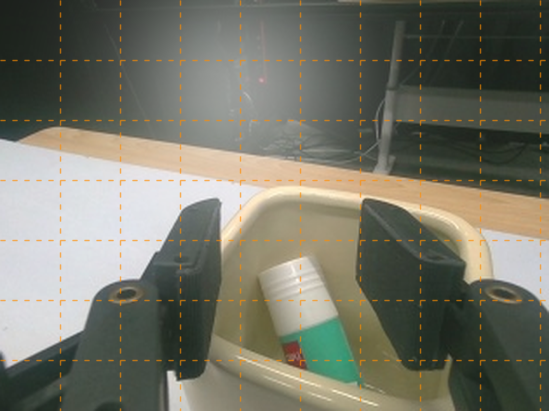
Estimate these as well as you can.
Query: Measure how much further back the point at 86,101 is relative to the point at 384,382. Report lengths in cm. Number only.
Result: 103.6
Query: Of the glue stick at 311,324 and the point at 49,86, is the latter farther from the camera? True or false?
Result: true
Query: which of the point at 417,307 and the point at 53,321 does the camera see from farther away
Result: point at 53,321
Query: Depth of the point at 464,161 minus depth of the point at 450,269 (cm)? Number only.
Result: 170.3
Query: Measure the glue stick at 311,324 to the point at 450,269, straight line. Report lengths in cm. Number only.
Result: 7.5
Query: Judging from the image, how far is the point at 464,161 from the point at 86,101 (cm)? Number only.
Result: 159.2
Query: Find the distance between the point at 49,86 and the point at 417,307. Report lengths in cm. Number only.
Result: 133.2
